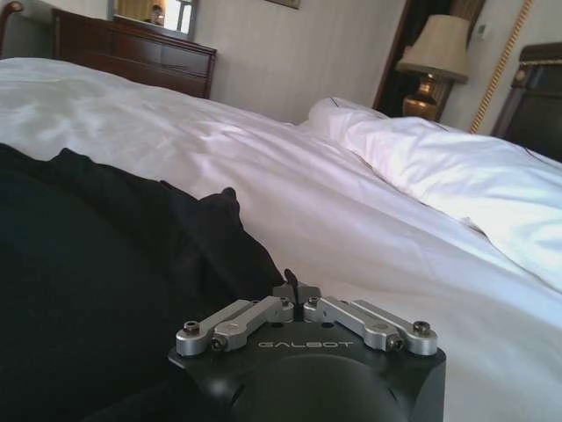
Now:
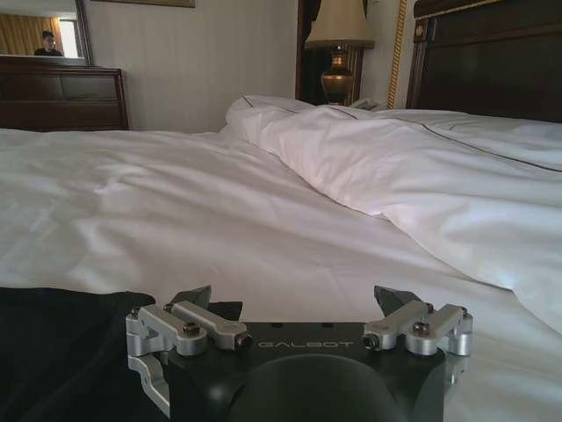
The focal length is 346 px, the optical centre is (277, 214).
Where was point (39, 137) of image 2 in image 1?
[146, 88]
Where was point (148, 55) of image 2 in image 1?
[243, 44]
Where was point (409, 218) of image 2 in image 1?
[501, 222]
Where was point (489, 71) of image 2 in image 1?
out of view
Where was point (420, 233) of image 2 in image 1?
[506, 238]
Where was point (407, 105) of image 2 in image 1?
hidden
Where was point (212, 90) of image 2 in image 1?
[293, 89]
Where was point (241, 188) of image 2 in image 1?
[331, 166]
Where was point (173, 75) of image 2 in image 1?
[260, 67]
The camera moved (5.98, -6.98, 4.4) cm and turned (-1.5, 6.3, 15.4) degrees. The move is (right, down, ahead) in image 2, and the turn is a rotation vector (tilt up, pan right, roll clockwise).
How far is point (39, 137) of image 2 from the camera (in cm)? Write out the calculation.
Match in image 1: (146, 88)
Lens distortion: small
Corrected for the turn = (146, 88) rotated by (1.5, -6.3, -15.4) degrees = (67, 118)
Disparity in x = 67 - 39 = 28 px
Pixels from centre = 67 - 277 = -210 px
Depth = (focal length * move right - pixels from centre * move ahead) / disparity = (346 * 5.98 - (-210) * 4.4) / 28 = (2069.08 - (-924)) / 28 = 2993.08 / 28 = 106.9 cm
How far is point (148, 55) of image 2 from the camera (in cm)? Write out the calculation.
Match in image 1: (243, 44)
Lens distortion: small
Corrected for the turn = (243, 44) rotated by (1.5, -6.3, -15.4) degrees = (156, 49)
Disparity in x = 156 - 148 = 8 px, too small to triangulate
Depth: about 293.3 cm
